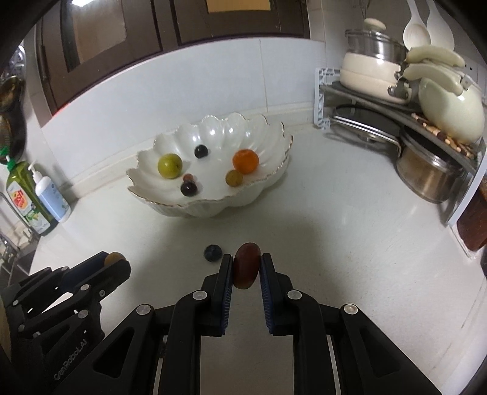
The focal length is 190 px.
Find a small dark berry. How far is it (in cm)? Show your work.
Pixel: (213, 252)
Opposite edges: (203, 253), (222, 253)
Size in pixels = 222 − 203 = 19 px
Physical size ≈ 2.3 cm
Distance = focal length × physical size / size in pixels = 190 × 2.3 / 19 = 23.0 cm
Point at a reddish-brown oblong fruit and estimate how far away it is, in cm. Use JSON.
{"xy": [246, 261], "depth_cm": 11.6}
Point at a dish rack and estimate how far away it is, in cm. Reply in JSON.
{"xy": [327, 84], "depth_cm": 34.2}
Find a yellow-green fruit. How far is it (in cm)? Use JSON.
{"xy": [169, 165], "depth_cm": 31.4}
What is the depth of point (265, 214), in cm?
26.5
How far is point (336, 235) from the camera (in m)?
0.226
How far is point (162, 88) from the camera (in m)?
0.314
